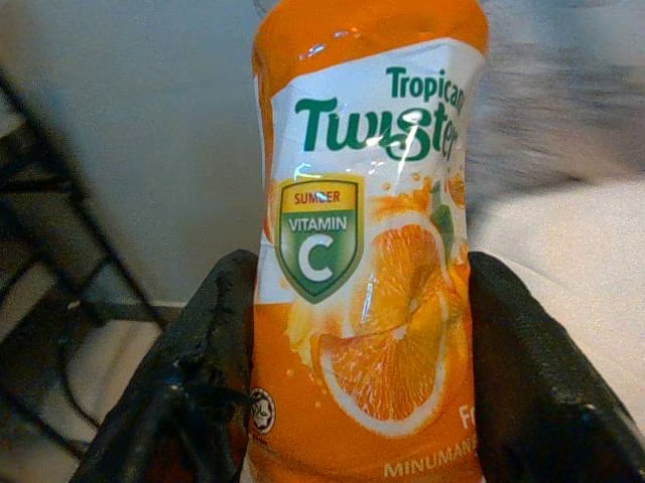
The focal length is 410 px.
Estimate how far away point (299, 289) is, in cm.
7.3
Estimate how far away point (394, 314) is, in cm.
7.0
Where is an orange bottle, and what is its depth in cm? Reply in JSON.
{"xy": [361, 394], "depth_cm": 6.8}
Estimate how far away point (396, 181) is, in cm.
7.4
